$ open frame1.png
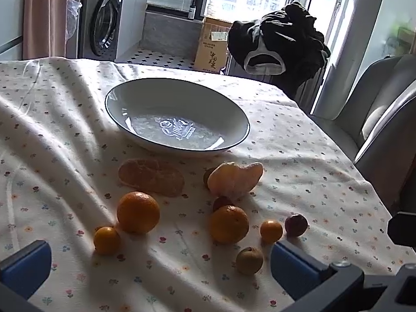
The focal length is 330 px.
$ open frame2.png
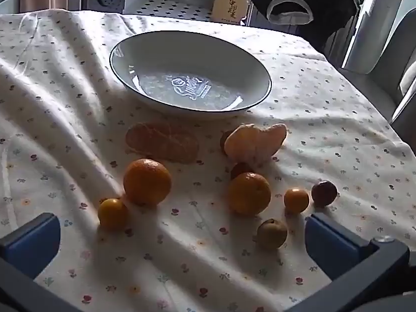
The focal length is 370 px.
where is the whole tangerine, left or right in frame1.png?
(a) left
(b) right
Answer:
a
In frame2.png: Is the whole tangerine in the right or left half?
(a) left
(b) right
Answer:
a
